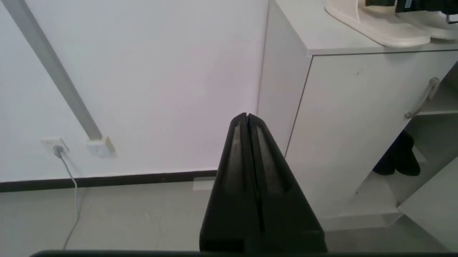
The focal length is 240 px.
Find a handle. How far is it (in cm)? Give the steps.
Position in the image: (434, 81)
Endpoints: (410, 118), (439, 78)
Size in the image = √((439 - 410)² + (118 - 78)²) = 49 px
Actual size ≈ 8.5 cm
Depth = focal length · actual size / size in the image = 240 · 8.5 / 49 = 41.6 cm
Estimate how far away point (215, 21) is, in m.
0.58
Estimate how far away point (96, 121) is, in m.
0.77
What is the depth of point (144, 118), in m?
0.77
